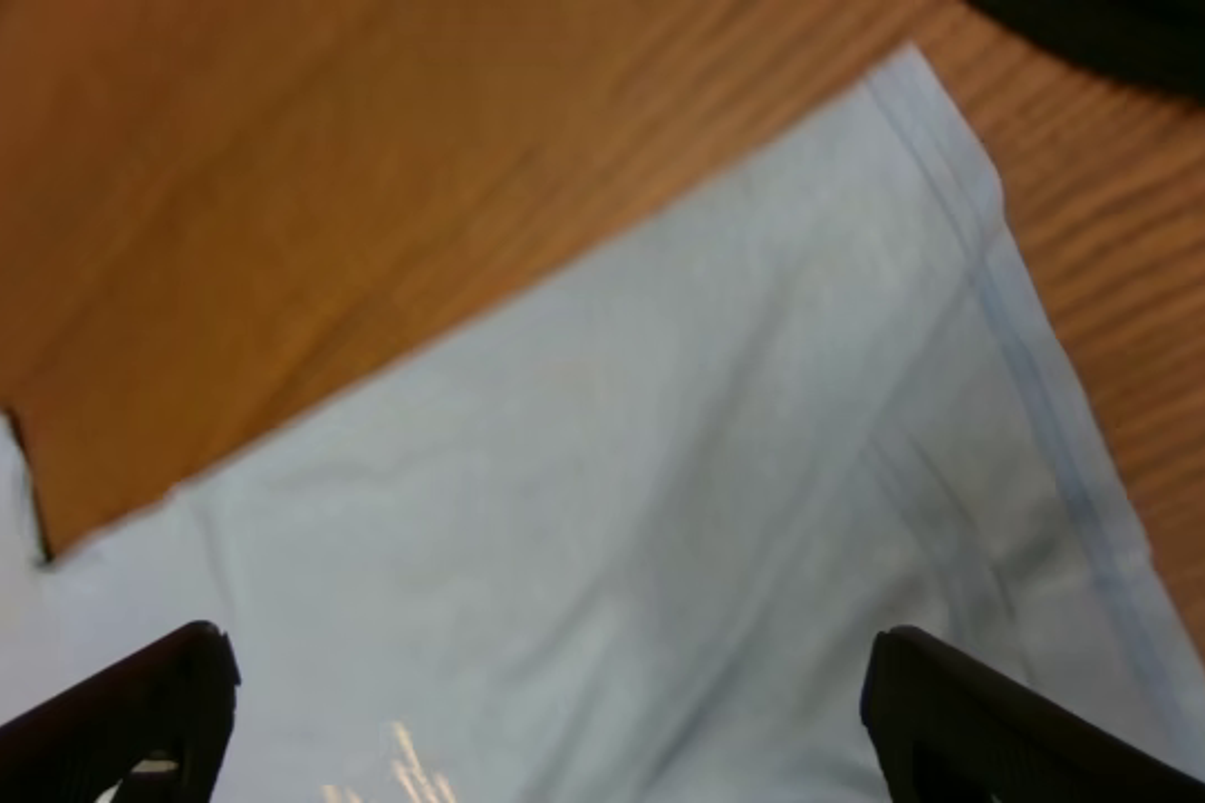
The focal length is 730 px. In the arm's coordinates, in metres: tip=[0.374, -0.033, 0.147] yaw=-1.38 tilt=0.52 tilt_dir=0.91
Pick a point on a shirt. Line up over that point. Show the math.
Shirt: pixel (621, 514)
Spot straight below the gripper: (715, 484)
Gap right in the picture ≈ -0.032 m
Gap up in the picture ≈ -0.012 m
Picture right, in the arm's axes = (cos(yaw), sin(yaw)) = (cos(-1.38), sin(-1.38)) = (0.190, -0.982)
Picture up, in the arm's axes = (-sin(yaw), cos(yaw)) = (0.982, 0.190)
Move = gap right × picture right + gap up × picture up = -0.032 × (0.190, -0.982) + (-0.012) × (0.982, 0.190) = (-0.018, 0.029) m
New position = tip + move = (0.374, -0.033) + (-0.018, 0.029) = (0.356, -0.004) m
Distance to move = √((-0.018)² + 0.029²) = 0.034 m
Already lined up (within 0.02 m)? 0.034 ≥ 0.02, so no
